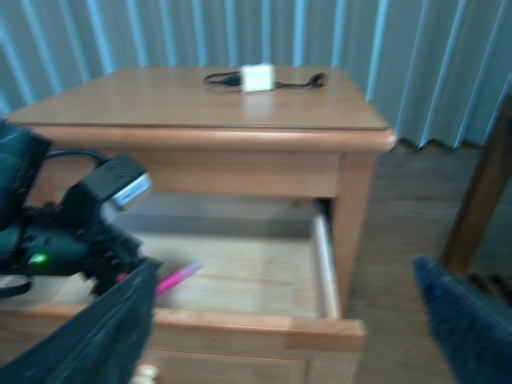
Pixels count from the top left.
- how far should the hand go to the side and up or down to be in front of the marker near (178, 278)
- Left by 11.3 cm, down by 23.9 cm.
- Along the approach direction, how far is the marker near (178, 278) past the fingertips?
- Around 23.6 cm.
